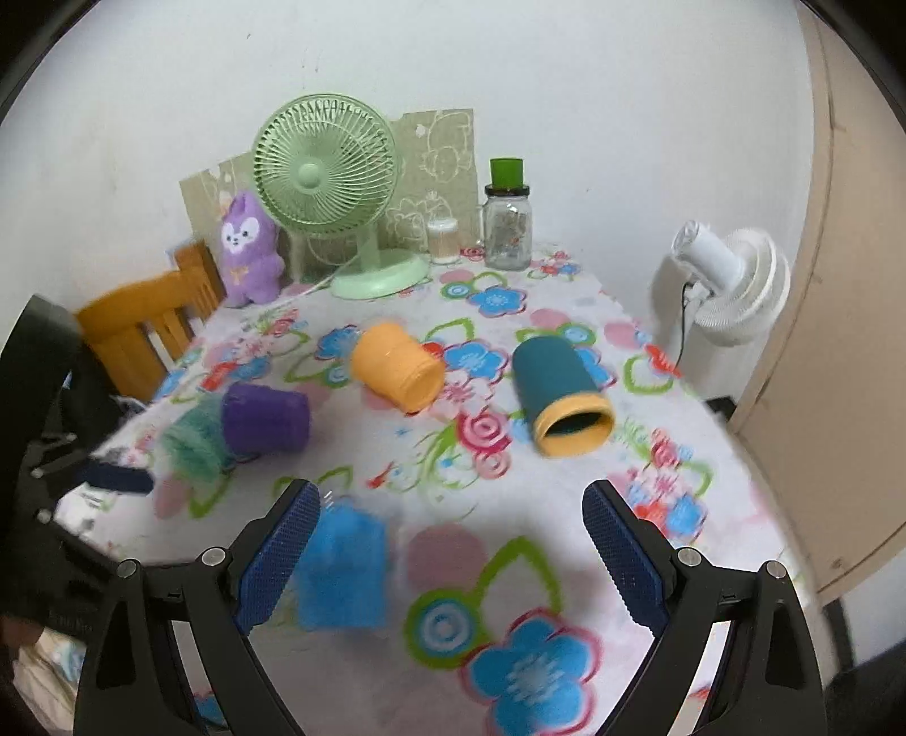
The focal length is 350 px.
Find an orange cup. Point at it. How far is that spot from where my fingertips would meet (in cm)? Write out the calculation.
Where the fingertips would meet: at (453, 483), depth ≈ 12.9 cm
Orange cup: at (391, 364), depth ≈ 30.6 cm
Forward = object depth - fingertip depth = 30.6 - 12.9 = 17.7 cm
Right of the fingertips ≈ -5.4 cm
Down from the fingertips ≈ -5.7 cm
Total distance = √(forward² + right² + down²) = √(17.7² + (-5.4)² + (-5.7)²) = 19.4 cm
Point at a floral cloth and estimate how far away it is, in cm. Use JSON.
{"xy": [501, 596], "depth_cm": 19.7}
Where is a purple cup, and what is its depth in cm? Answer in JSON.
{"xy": [262, 420], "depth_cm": 26.8}
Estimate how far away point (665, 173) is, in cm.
55.8
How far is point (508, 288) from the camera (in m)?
0.504
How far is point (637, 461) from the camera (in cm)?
26.2
